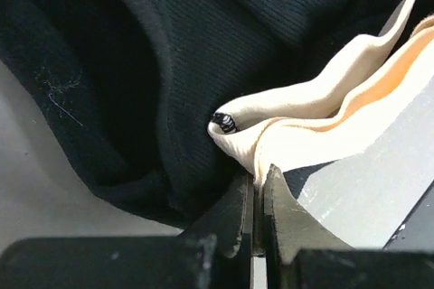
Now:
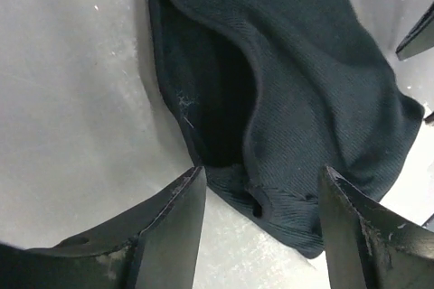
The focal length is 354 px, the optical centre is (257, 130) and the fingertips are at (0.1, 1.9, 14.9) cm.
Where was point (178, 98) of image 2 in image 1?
[40, 82]
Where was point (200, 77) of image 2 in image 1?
[80, 44]
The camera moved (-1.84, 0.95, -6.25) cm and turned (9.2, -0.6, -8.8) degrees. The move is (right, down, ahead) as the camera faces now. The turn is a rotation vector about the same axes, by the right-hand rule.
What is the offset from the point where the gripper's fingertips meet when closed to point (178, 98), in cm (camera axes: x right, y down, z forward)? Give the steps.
Match in image 1: (40, 82)
Lens distortion: small
Corrected for the turn = (40, 82) rotated by (-9.2, 0.6, 8.8) degrees = (54, 107)
Disparity in x = 54 - 178 = -124 px
Pixels from centre = 54 - 257 = -203 px
Depth = (focal length * move right - pixels from centre * move ahead) / disparity = (354 * (-1.84) - (-203) * (-6.25)) / (-124) = (-651.36 - 1268.75) / (-124) = -1920.11 / (-124) = 15.5 cm
Right of the camera = (x - centre x) * depth / focal length = (178 - 257) * 15.5 / 354 = -3.5 cm
Down from the camera = (y - centre y) * depth / focal length = (98 - 130) * 15.5 / 354 = -1.4 cm
From the fingertips = (right, down, depth) - fingertips = (-3.5, -1.4, 15.5) - (0.1, 1.9, 14.9) = (-3.6, -3.3, 0.6) cm
Would closing now pinch that exact spot? no
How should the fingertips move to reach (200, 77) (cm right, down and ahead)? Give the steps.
Match in image 1: (80, 44)
Lens distortion: small
Corrected for the turn = (80, 44) rotated by (-9.2, 0.6, 8.8) degrees = (100, 78)
Disparity in x = 100 - 200 = -100 px
Pixels from centre = 100 - 257 = -157 px
Depth = (focal length * move right - pixels from centre * move ahead) / disparity = (354 * (-1.84) - (-157) * (-6.25)) / (-100) = (-651.36 - 981.25) / (-100) = -1632.61 / (-100) = 16.3 cm
Right of the camera = (x - centre x) * depth / focal length = (200 - 257) * 16.3 / 354 = -2.6 cm
Down from the camera = (y - centre y) * depth / focal length = (77 - 130) * 16.3 / 354 = -2.4 cm
From the fingertips = (right, down, depth) - fingertips = (-2.6, -2.4, 16.3) - (0.1, 1.9, 14.9) = (-2.7, -4.3, 1.4) cm
Would closing now pinch that exact spot? no
